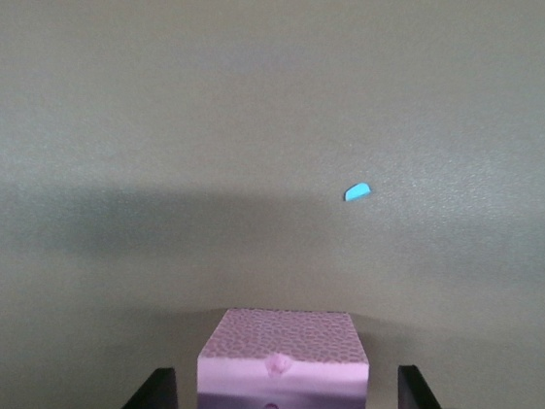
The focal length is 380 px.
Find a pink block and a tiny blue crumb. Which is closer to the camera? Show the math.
Pink block: pixel (285, 389), depth ≈ 12.9 cm
Tiny blue crumb: pixel (357, 191), depth ≈ 18.1 cm
Compare the depths: 12.9 < 18.1
Answer: pink block
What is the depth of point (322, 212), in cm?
18.3
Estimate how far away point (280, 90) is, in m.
0.178
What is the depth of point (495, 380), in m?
0.193
